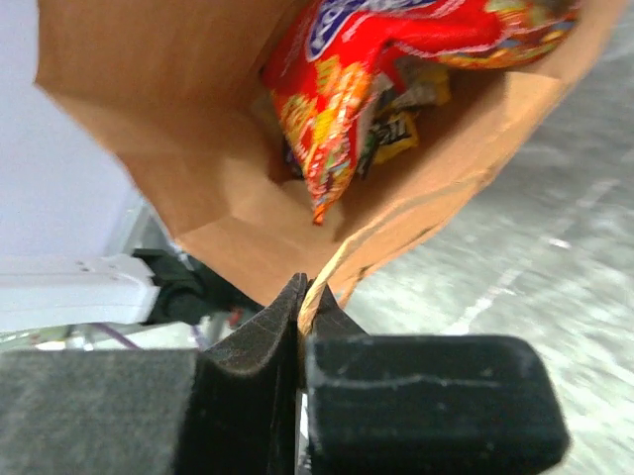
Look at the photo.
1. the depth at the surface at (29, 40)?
approximately 0.453 m
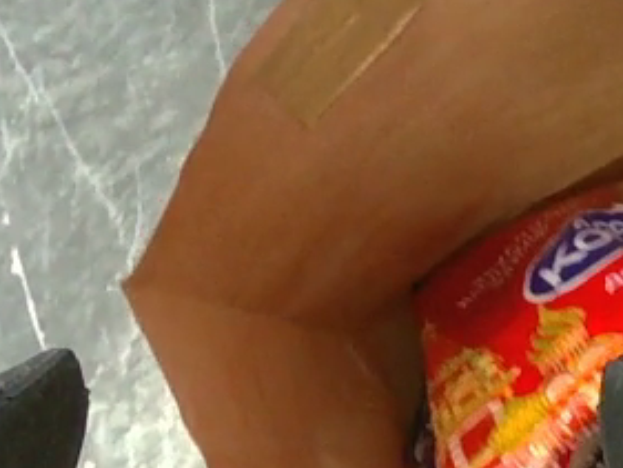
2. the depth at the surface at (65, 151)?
approximately 0.650 m
